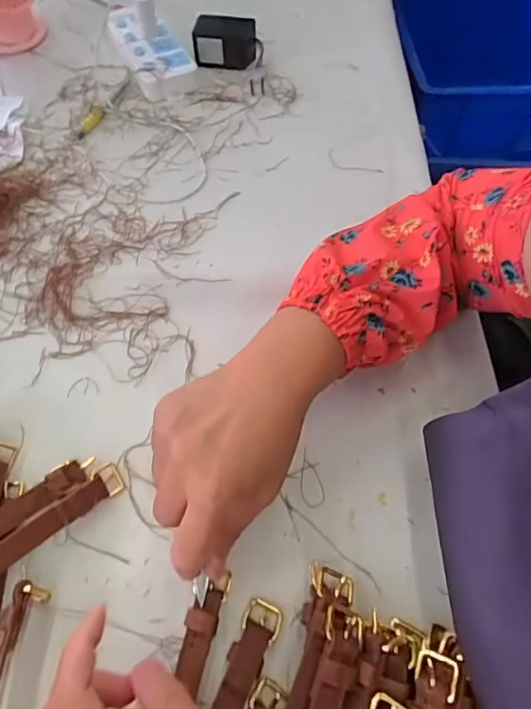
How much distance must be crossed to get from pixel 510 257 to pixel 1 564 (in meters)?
0.370

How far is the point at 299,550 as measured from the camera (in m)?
0.338

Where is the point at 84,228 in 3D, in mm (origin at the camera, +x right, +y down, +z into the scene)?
(-175, -122, 452)

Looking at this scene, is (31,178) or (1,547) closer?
(1,547)

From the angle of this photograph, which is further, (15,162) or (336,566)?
(15,162)

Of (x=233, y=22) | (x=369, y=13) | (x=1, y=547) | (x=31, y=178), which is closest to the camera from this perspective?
(x=1, y=547)

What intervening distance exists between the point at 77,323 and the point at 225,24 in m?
0.428

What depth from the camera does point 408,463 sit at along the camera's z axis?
366 mm

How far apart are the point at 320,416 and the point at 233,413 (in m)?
0.101

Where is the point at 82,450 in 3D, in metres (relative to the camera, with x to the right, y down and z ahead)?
(-0.136, 0.070, 0.363)

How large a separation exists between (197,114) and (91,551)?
1.540 feet

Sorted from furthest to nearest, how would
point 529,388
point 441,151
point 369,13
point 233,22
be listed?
1. point 441,151
2. point 369,13
3. point 233,22
4. point 529,388

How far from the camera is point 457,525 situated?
291 millimetres

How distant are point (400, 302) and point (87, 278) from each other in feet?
0.859

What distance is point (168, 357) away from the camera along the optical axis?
40.0 centimetres

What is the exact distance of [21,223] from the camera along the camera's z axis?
454 millimetres

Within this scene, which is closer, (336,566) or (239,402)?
(239,402)

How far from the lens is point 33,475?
0.351 metres

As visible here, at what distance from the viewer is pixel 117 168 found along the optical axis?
504 millimetres

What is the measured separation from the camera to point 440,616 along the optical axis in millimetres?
319

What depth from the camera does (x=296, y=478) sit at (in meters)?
0.356

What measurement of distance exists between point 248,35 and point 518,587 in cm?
62.3

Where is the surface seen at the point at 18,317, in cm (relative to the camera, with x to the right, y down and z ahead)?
(-21.3, -3.2, 40.7)
